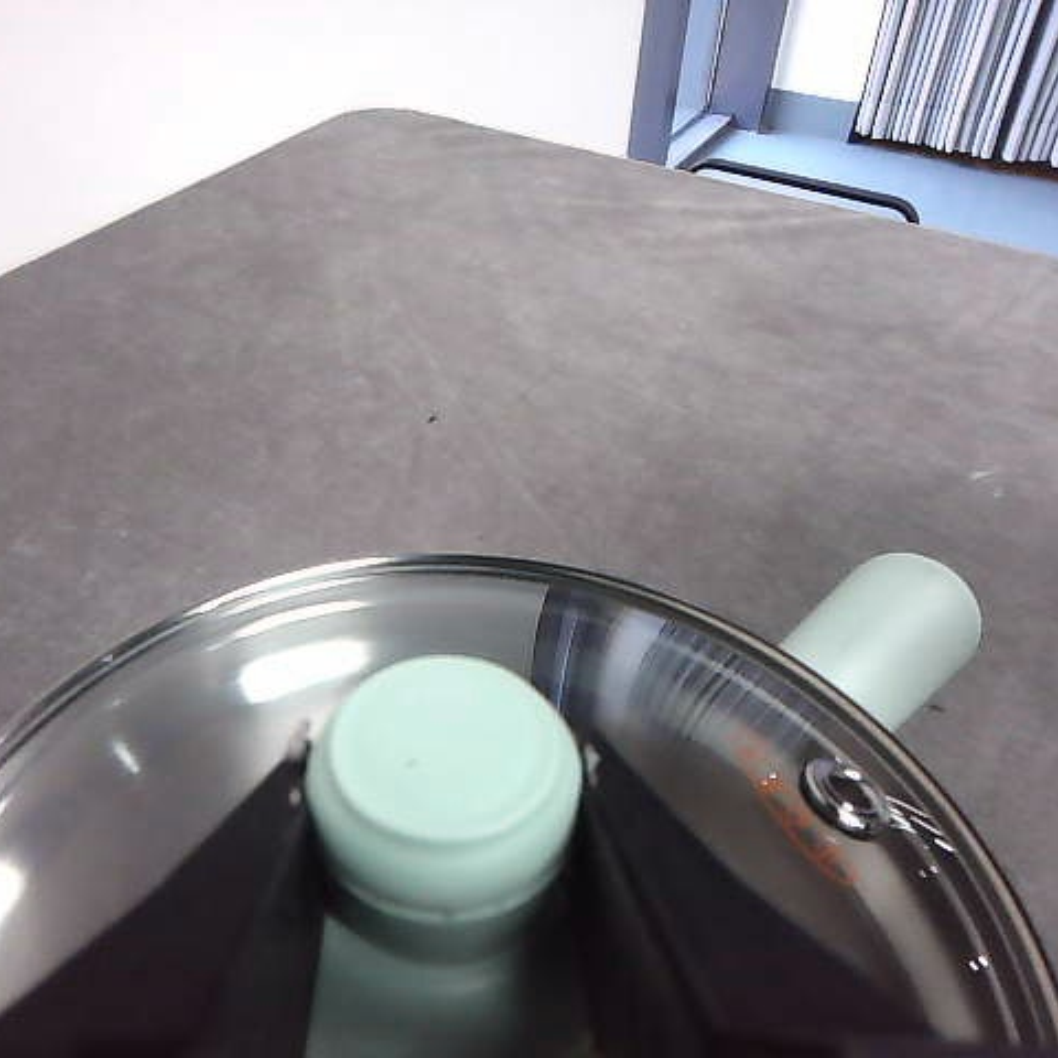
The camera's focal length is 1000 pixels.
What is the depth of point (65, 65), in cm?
57.6
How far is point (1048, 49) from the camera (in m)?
2.658
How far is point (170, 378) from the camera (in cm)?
50.9
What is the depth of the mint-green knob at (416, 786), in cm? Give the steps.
Real span: about 2.7 cm
Endpoints: (310, 773), (577, 806)
Apparent span = sqrt((577 - 310)^2 + (806 - 773)^2) = 269 px
Distance from the camera = focal length * real span / apparent span = 1000 * 2.7 / 269 = 10.0 cm
